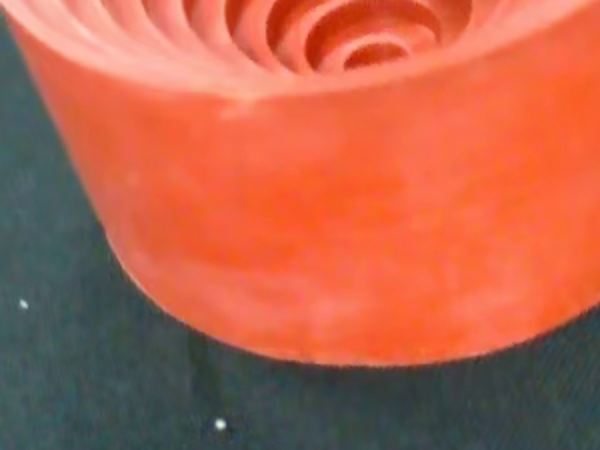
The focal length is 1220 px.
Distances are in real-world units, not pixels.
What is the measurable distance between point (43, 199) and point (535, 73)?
9.2cm

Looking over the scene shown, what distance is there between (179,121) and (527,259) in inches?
1.79

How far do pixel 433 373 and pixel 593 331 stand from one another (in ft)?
0.069

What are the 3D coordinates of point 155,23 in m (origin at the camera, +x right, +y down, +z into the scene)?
(-0.019, -0.027, 0.160)

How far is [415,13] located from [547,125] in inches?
1.95

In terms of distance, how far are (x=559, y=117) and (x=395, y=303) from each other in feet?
0.103

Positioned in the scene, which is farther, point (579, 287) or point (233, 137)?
point (579, 287)

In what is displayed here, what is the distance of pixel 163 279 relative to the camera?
162 millimetres

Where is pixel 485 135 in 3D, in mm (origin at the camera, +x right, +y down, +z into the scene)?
(19, -9, 128)

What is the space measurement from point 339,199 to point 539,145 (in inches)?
0.89

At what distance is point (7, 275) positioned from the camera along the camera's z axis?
0.594 ft

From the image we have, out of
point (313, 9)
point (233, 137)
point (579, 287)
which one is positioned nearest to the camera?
point (233, 137)

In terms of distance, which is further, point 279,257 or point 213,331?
point 213,331

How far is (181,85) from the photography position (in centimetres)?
12.5

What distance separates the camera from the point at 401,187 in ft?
0.433

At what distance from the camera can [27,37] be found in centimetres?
13.8

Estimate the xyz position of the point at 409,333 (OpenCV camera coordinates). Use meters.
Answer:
(0.013, 0.013, 0.152)

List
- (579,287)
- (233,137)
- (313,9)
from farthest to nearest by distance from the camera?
(313,9) > (579,287) > (233,137)

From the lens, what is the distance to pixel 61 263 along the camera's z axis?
0.181m

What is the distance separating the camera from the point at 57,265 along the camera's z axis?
18.1 cm

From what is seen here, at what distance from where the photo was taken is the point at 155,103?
129mm

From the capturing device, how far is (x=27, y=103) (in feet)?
0.669
